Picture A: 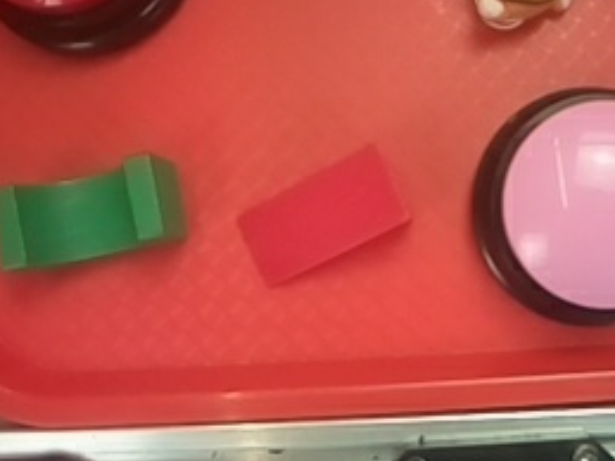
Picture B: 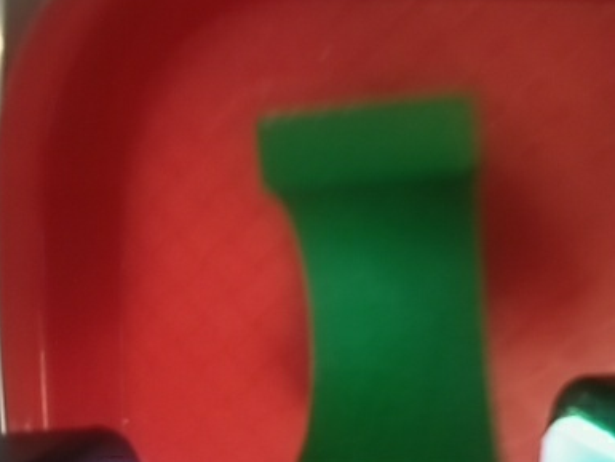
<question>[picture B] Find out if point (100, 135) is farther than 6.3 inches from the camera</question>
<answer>no</answer>
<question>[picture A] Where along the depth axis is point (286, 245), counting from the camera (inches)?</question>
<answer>About 11.4 inches.</answer>
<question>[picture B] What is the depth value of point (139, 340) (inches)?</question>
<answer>It's 4.8 inches away.</answer>
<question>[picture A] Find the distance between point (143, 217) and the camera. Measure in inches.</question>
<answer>10.8 inches or so.</answer>
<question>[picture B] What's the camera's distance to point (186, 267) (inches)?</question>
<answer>Its depth is about 4.7 inches.</answer>
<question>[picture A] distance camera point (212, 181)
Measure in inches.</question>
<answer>11.8 inches, roughly.</answer>
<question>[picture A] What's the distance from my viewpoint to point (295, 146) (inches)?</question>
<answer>11.7 inches or so.</answer>
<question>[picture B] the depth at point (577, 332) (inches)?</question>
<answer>I'd estimate 4.0 inches.</answer>
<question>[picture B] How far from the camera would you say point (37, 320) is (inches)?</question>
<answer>Approximately 4.5 inches.</answer>
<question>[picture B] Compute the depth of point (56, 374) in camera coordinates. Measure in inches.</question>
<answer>Depth: 4.6 inches.</answer>
